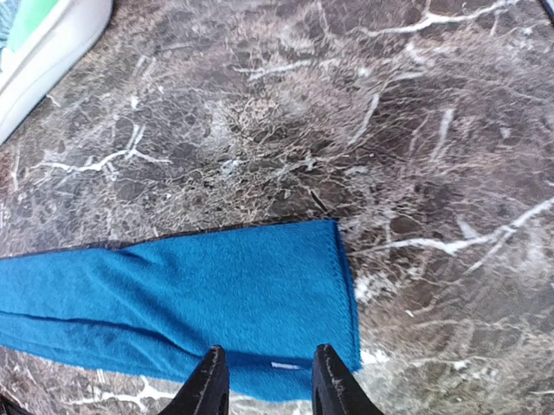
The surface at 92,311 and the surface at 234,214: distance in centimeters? 17.3
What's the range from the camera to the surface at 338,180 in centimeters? 18.9
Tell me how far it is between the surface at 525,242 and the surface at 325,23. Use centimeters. 21.7
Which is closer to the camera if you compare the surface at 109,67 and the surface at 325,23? surface at 325,23
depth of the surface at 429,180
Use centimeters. 17.2
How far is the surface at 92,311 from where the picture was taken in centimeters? 23.5
